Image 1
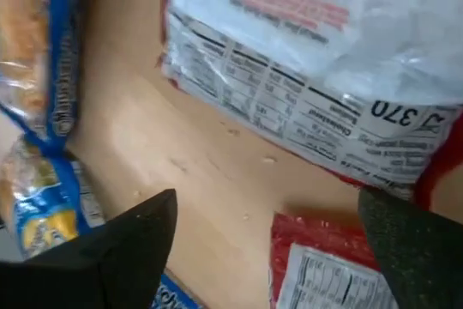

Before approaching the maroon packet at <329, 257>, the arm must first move twenty-nine millimetres right and thirty-three millimetres down.
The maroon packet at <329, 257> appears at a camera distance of one hundred twenty-seven millimetres.
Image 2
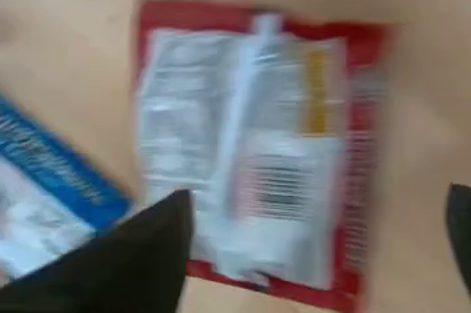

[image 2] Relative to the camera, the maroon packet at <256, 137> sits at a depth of two hundred nine millimetres.
